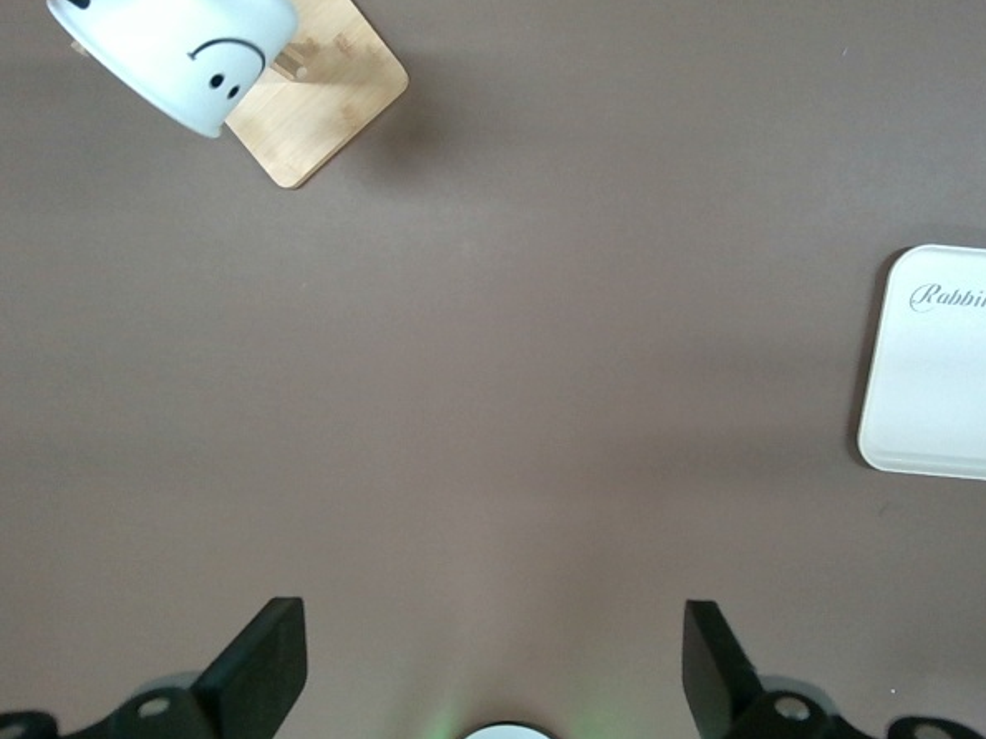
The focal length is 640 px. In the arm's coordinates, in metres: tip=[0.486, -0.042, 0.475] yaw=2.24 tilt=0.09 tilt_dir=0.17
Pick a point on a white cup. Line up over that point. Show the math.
White cup: at (193, 48)
Going straight down, the gripper lands at: (546, 373)
Offset right in the image ≈ -0.170 m
Offset up in the image ≈ 0.212 m
Image right, in the arm's axes = (cos(yaw), sin(yaw)) = (cos(2.24), sin(2.24)) = (-0.620, 0.784)
Image up, in the arm's axes = (-sin(yaw), cos(yaw)) = (-0.784, -0.620)
Move = offset right × image right + offset up × image up = -0.170 × (-0.620, 0.784) + 0.212 × (-0.784, -0.620) = (-0.061, -0.265) m
New position = tip + move = (0.486, -0.042) + (-0.061, -0.265) = (0.425, -0.307) m
Length of the move = √((-0.061)² + (-0.265)²) = 0.272 m
Lined up to begin with (within 0.02 m)? 0.272 ≥ 0.02, so no
